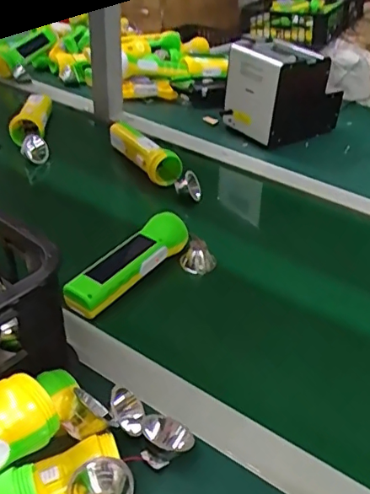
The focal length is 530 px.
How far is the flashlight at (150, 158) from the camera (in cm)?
82.2
